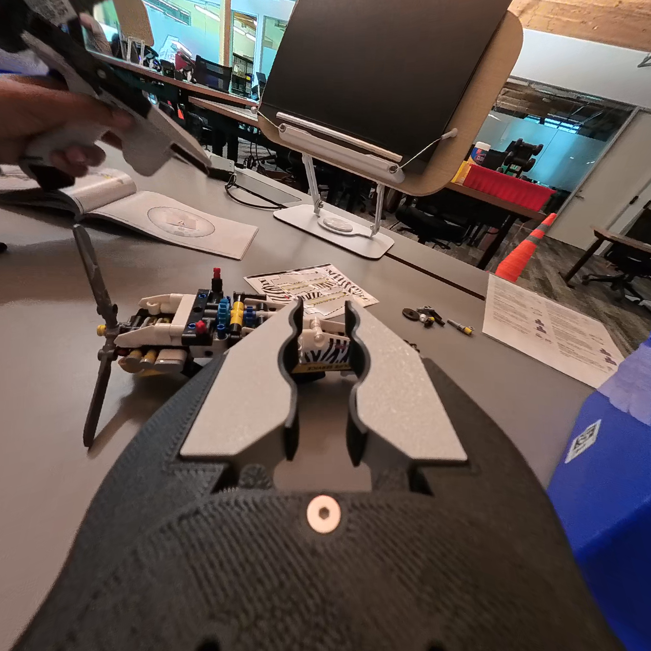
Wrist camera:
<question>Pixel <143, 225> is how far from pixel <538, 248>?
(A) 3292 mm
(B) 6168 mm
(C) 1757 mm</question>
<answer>B</answer>
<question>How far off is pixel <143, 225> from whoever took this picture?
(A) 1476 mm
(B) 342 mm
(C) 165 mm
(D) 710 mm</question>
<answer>B</answer>
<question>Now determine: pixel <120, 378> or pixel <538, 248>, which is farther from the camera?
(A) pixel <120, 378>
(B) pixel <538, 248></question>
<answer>B</answer>
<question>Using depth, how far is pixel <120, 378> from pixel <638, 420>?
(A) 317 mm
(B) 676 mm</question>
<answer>A</answer>
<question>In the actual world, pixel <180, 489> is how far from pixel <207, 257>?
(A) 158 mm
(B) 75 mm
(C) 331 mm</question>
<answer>C</answer>
